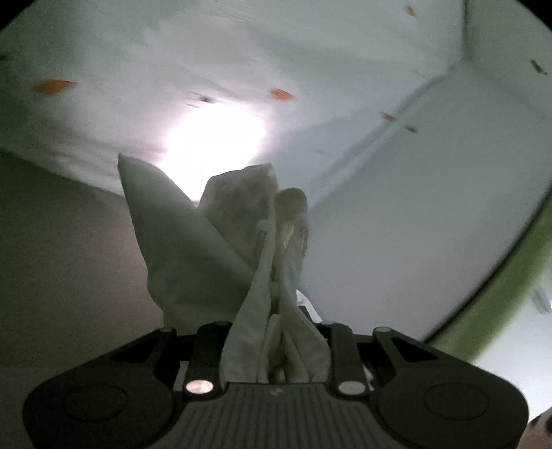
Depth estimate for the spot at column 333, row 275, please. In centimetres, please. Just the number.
92.6
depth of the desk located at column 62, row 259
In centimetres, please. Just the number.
26.0
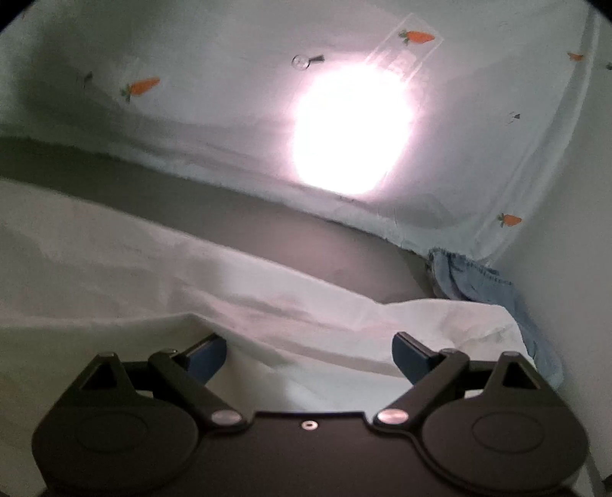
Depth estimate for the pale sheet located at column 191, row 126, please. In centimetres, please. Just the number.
41.3
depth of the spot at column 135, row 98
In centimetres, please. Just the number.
35.6
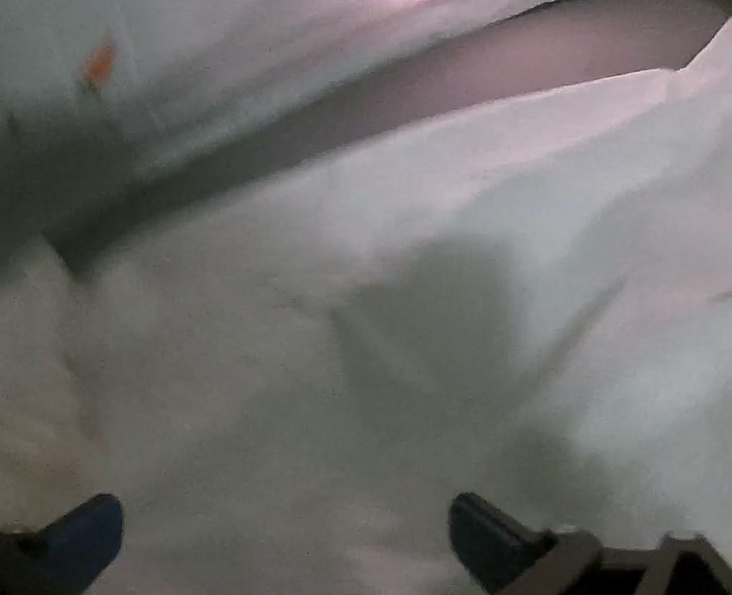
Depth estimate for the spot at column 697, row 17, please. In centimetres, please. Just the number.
40.7
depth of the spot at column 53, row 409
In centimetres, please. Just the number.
32.2
